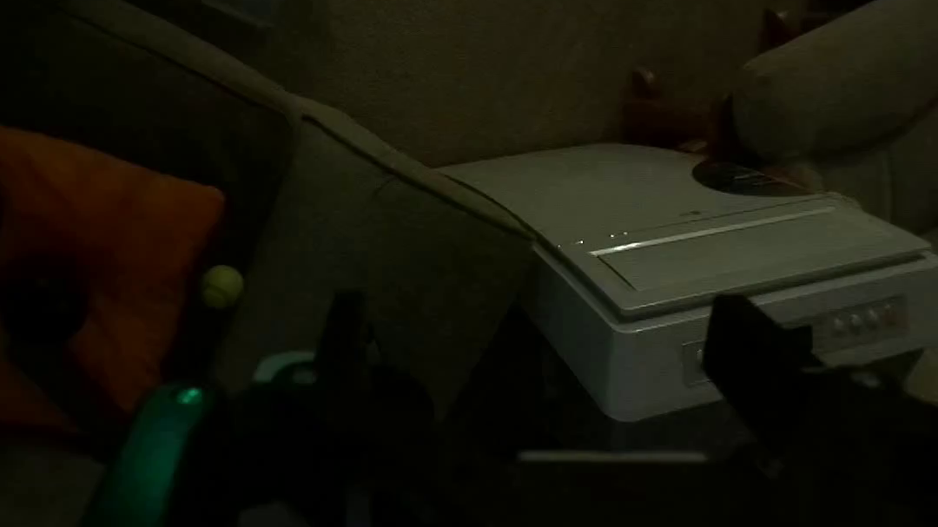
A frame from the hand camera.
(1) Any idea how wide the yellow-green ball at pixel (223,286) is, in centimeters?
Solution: About 5.8 cm, judging by the image.
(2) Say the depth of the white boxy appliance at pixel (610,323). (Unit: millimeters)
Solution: About 644 mm.
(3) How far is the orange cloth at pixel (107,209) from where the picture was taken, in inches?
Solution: Depth: 30.5 in.
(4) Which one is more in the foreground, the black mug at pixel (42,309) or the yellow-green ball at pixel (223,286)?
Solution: That would be the black mug.
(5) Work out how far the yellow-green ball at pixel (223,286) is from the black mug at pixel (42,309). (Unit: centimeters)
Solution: The distance is about 20.8 cm.
